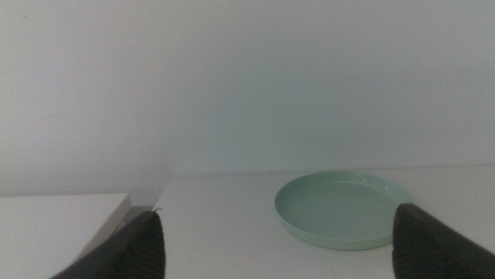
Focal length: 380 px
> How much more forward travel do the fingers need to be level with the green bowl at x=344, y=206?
Close to 34.8 centimeters.
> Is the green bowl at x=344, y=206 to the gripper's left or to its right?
Right, I think.
